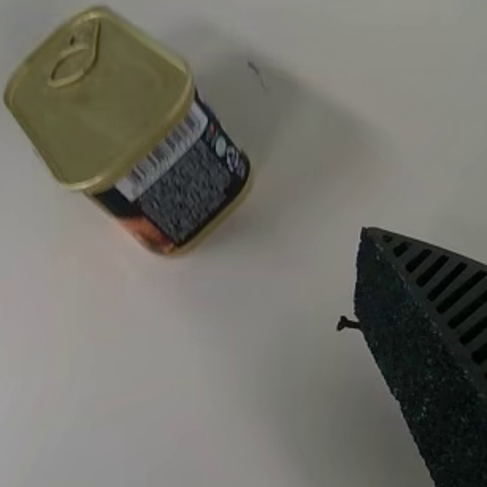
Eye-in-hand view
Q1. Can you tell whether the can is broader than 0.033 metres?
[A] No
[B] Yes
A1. [B]

